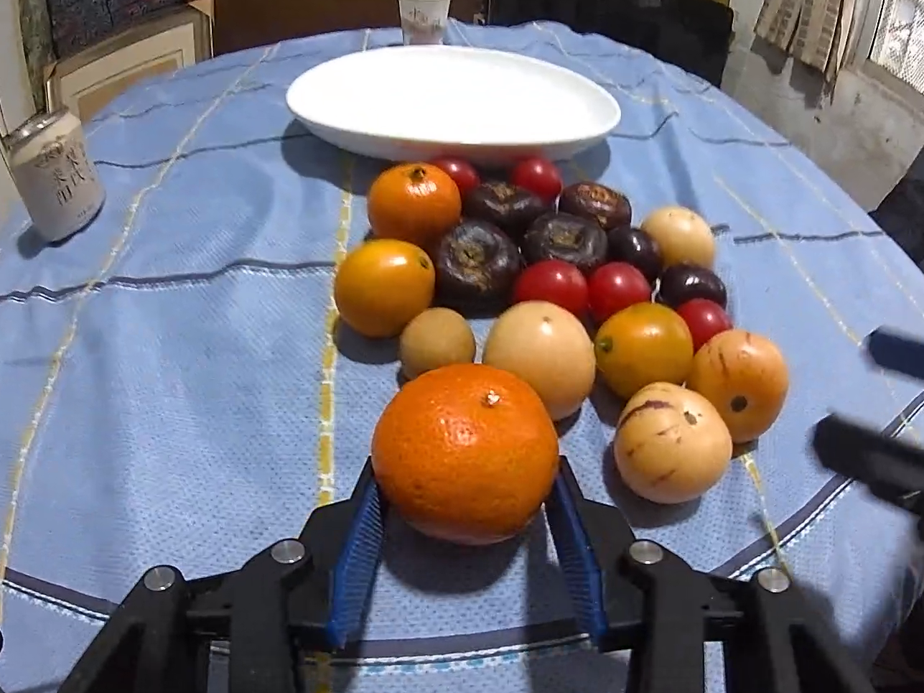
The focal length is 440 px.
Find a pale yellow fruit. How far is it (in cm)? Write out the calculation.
Location: (537, 342)
Opposite edges: (500, 315), (590, 390)
Span in pixels = sqrt((590 - 500)**2 + (390 - 315)**2) = 117 px
Physical span ~ 3.9 cm
Depth = focal length * physical span / span in pixels = 440 * 3.9 / 117 = 14.7 cm
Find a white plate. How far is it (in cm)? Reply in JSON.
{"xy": [406, 102], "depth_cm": 32.6}
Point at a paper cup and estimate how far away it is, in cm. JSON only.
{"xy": [421, 11], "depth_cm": 43.5}
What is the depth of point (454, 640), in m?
0.105
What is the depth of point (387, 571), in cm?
11.8
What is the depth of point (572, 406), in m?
0.143
